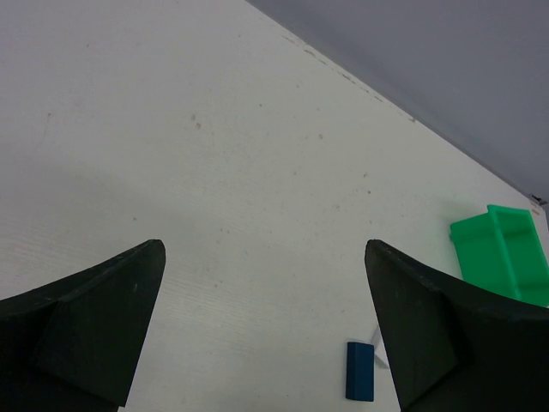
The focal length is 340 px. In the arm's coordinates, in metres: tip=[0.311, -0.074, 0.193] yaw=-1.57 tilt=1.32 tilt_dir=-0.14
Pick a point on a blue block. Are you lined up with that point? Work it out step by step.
Blue block: at (358, 390)
Going straight down, the gripper lands at: (166, 316)
Error right in the image ~ 0.214 m
Error up in the image ~ -0.066 m
Image right, in the arm's axes = (cos(yaw), sin(yaw)) = (cos(-1.57), sin(-1.57)) = (0.001, -1.000)
Image up, in the arm's axes = (-sin(yaw), cos(yaw)) = (1.000, 0.001)
Move = error right * image right + error up * image up = 0.214 * (0.001, -1.000) + (-0.066) * (1.000, 0.001) = (-0.066, -0.214) m
Target = tip + move = (0.311, -0.074) + (-0.066, -0.214) = (0.245, -0.288) m
Distance to move = sqrt((-0.066)**2 + (-0.214)**2) = 0.224 m
Lined up (within 0.02 m)? 0.224 >= 0.02, so no
